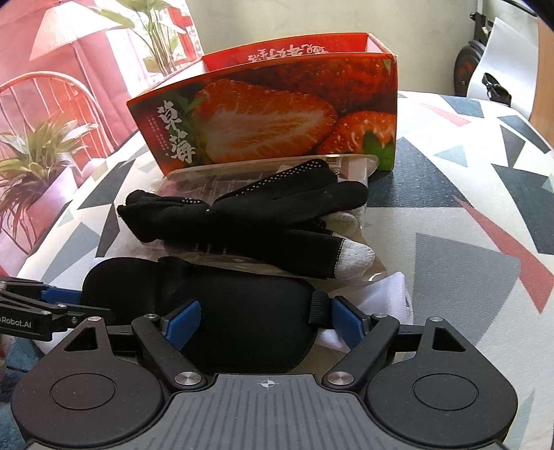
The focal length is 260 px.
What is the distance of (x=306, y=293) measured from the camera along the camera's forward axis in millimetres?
159

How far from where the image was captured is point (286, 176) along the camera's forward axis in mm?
204

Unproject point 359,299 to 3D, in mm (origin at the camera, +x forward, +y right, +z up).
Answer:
(148, 57, -35)

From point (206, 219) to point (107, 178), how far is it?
1.200 ft

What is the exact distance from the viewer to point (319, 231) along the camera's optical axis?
0.545 ft

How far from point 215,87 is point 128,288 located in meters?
0.207

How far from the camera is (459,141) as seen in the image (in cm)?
25.9

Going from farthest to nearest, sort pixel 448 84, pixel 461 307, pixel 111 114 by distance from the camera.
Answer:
pixel 448 84, pixel 111 114, pixel 461 307

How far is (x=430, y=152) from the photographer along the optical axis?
10.07 inches

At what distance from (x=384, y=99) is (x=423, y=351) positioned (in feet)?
0.703

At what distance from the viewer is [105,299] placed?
0.192 meters

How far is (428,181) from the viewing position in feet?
0.742

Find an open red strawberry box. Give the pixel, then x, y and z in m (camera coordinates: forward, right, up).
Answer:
(277, 117), at (0.235, 0.012, 0.123)

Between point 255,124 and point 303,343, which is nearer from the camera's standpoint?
point 303,343

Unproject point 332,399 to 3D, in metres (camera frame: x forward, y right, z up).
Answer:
(0.049, 0.015, -0.035)

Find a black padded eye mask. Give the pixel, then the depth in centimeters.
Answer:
(242, 318), 15.4 centimeters

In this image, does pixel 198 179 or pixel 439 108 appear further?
pixel 439 108

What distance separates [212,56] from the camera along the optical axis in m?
0.379

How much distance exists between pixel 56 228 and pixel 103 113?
0.300m

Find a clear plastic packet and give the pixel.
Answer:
(367,162)
